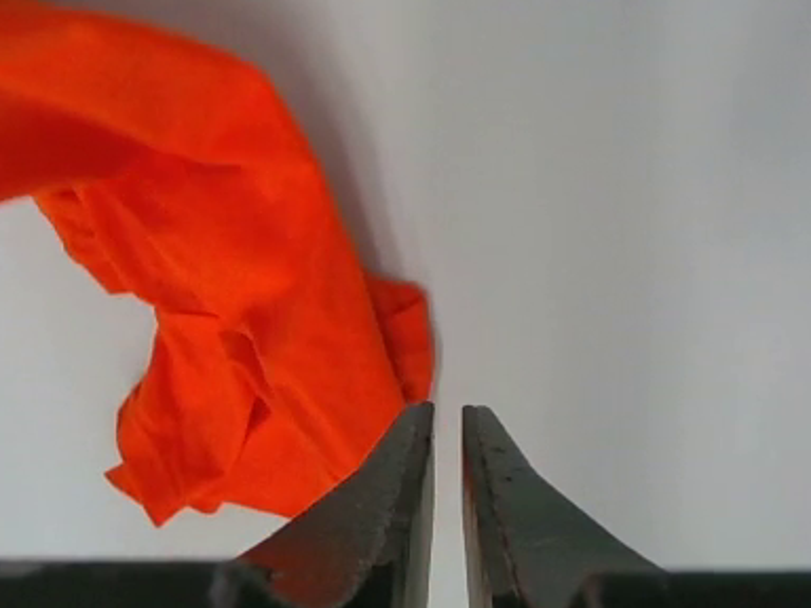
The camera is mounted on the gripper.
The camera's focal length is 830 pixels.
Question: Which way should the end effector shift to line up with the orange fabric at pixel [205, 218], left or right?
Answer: Left

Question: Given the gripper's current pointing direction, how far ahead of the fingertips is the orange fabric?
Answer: 194 millimetres

